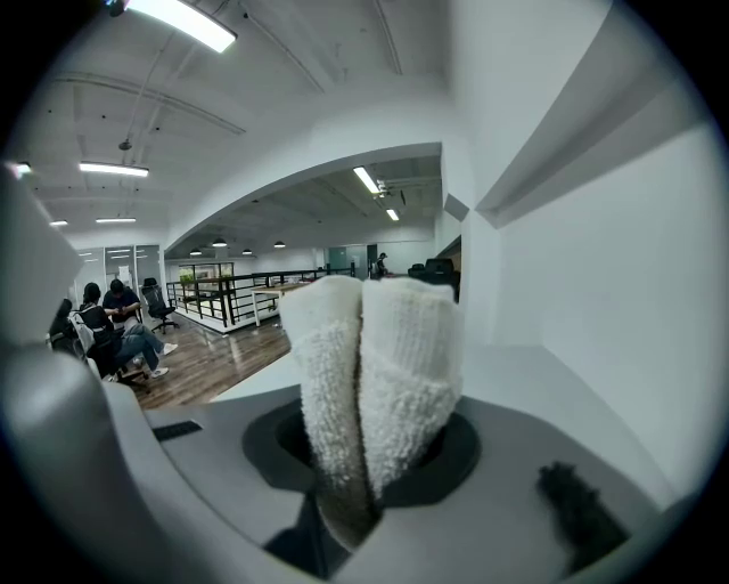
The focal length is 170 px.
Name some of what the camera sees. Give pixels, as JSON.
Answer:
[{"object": "cloth", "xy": [369, 375]}]

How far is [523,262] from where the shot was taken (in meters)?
0.694

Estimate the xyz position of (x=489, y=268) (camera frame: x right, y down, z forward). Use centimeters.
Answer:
(86.2, -18.2, 105.7)

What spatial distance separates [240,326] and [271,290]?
1018mm

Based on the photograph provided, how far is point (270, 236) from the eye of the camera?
473.2 centimetres

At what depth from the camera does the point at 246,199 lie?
200.8 centimetres

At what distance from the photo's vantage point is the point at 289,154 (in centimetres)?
159.0

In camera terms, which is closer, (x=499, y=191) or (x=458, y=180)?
(x=499, y=191)

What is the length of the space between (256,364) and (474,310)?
7.516 ft

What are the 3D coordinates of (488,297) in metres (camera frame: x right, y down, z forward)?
(0.863, 0.020, 1.078)

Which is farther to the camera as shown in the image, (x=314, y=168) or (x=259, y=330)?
(x=259, y=330)

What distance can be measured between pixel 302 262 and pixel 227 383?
13.356 feet

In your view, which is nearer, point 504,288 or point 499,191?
point 499,191

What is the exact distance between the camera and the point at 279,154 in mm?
1642

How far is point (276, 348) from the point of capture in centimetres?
217.5

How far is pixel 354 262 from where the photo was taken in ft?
17.605

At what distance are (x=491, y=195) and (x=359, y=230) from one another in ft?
15.130

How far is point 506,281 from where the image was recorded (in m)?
0.895
